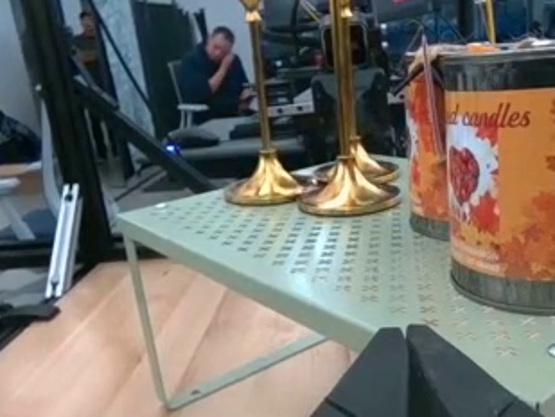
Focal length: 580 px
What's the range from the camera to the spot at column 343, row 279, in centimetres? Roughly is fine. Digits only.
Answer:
25
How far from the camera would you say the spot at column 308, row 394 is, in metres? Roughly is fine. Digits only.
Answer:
0.44
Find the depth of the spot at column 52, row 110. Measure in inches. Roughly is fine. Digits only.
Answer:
30
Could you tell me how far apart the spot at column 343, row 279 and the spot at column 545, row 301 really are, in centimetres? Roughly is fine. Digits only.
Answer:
9
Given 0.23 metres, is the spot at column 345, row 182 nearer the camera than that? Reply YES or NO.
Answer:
NO
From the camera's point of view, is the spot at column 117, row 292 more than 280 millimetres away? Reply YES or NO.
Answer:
YES
